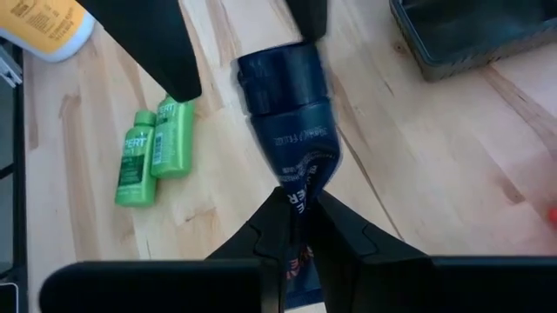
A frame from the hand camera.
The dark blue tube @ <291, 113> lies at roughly 3.2 inches from the camera.
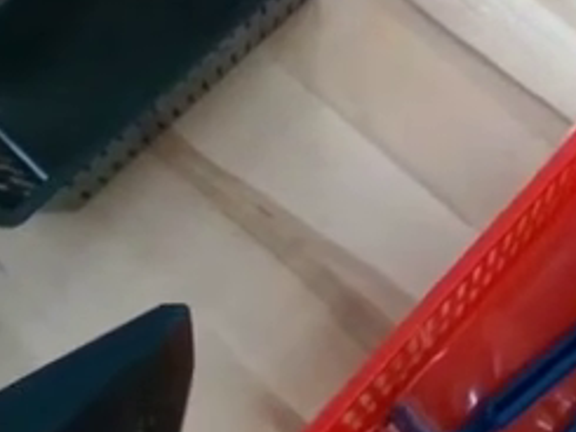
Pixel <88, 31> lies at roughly 11.7 inches from the camera.
